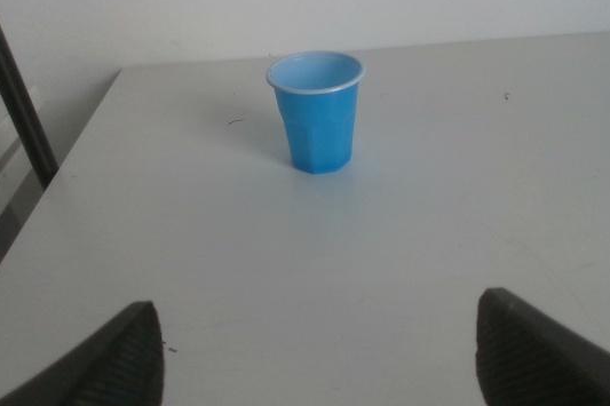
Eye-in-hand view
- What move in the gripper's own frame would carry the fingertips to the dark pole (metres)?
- Left 0.233 metres; up 0.001 metres; forward 0.310 metres
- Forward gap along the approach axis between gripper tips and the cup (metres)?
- Roughly 0.262 metres
